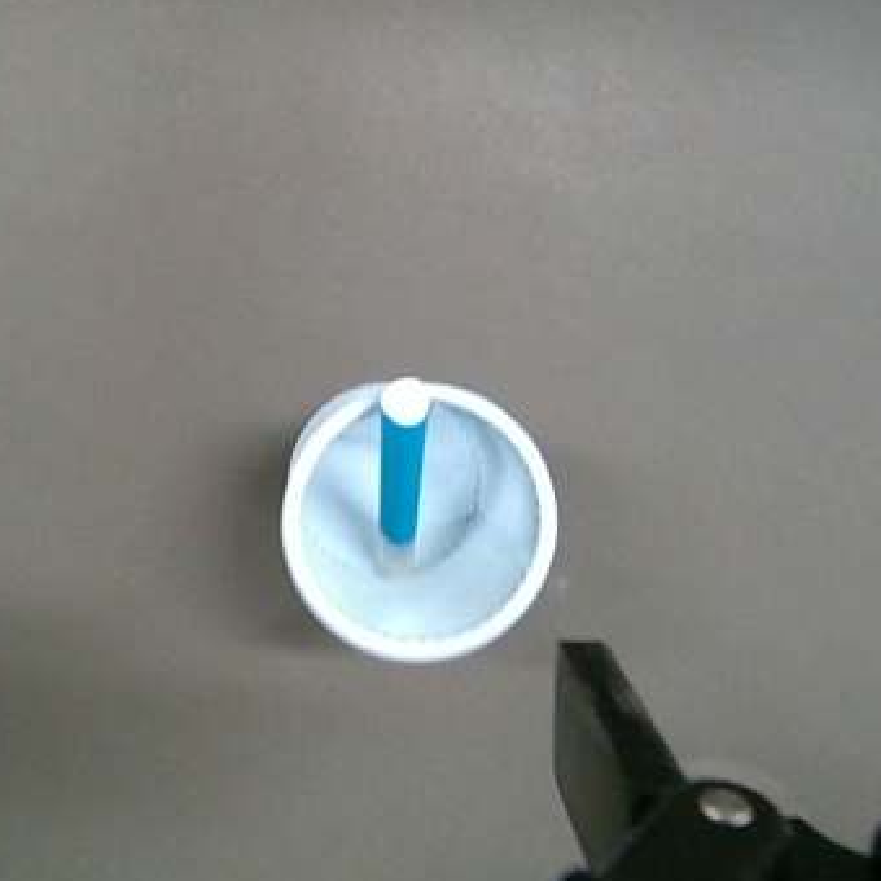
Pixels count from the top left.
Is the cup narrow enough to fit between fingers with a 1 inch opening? No.
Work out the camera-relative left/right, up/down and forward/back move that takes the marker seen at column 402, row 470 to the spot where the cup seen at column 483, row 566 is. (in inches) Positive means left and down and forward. [-1.4, +1.7, +1.7]
